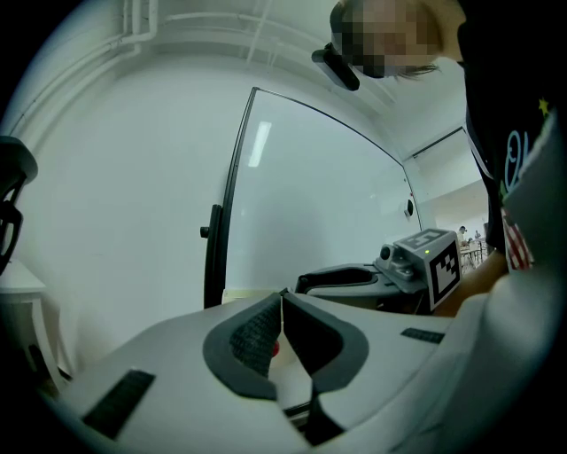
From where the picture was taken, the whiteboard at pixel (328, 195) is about 375 millimetres away.
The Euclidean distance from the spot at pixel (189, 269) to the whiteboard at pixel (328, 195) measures 391 millimetres.
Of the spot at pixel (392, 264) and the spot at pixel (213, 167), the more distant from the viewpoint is the spot at pixel (213, 167).
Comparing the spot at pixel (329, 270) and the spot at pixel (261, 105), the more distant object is the spot at pixel (261, 105).
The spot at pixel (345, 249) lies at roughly 354 millimetres from the camera.
